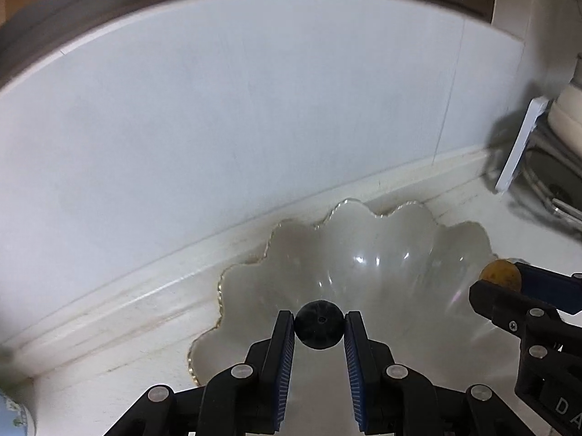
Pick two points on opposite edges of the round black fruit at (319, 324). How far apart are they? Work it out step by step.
Actual size: about 2.2 cm
Edges: (319, 299), (319, 349)
Apparent size = 349 - 299 = 50 px
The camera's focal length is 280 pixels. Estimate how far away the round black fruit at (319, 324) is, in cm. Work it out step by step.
Depth = focal length * actual size / apparent size = 280 * 2.2 / 50 = 12.3 cm
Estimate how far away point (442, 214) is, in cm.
34.6
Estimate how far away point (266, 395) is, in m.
0.069
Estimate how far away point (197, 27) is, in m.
0.112
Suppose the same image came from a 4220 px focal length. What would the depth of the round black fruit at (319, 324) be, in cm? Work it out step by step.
Depth = focal length * actual size / apparent size = 4220 * 2.2 / 50 = 185.7 cm
